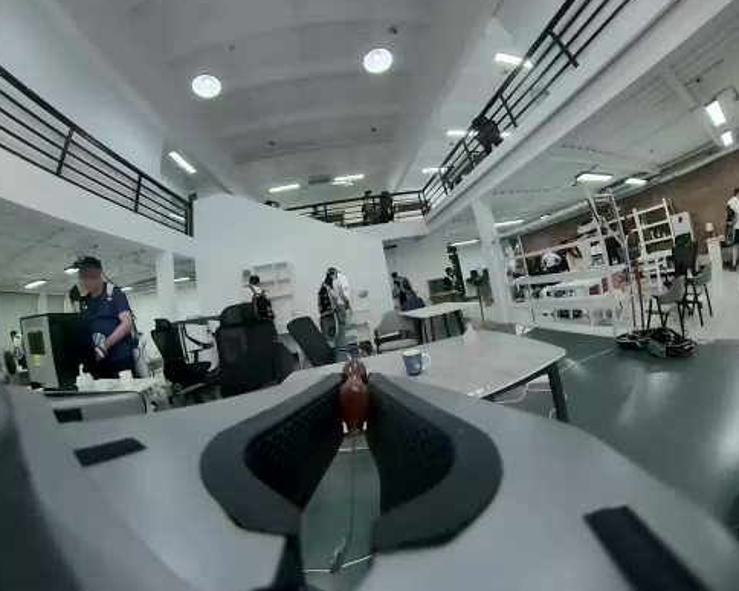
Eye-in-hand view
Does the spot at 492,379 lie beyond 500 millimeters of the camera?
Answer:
yes
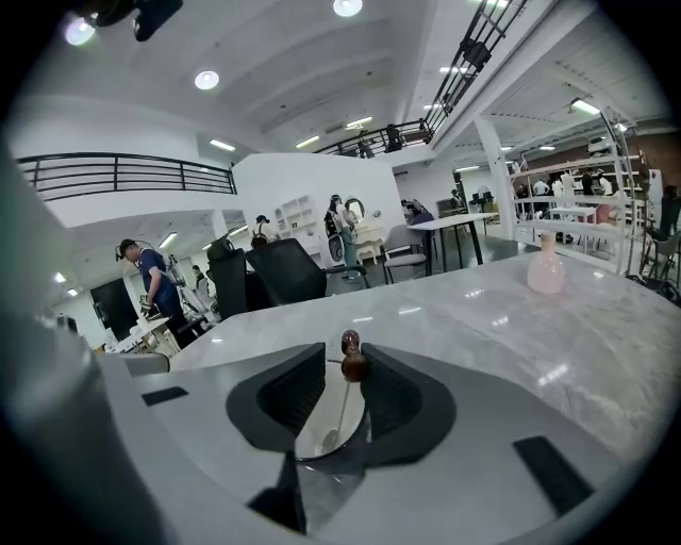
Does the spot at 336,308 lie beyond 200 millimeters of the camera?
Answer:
yes
